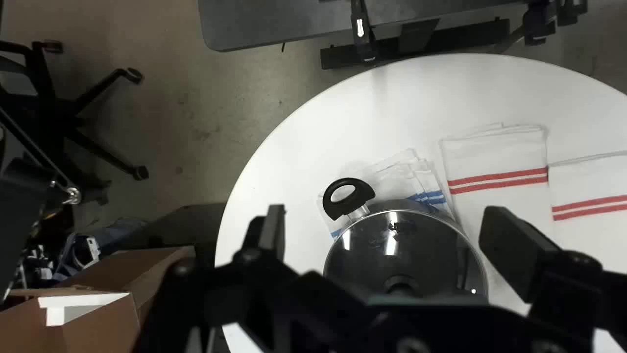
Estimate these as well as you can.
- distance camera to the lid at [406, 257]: 54.7cm.
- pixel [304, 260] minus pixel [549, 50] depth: -48.4cm.
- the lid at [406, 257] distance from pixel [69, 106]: 157.0cm.
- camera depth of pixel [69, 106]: 150.9cm.
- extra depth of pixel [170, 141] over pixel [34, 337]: 82.9cm.
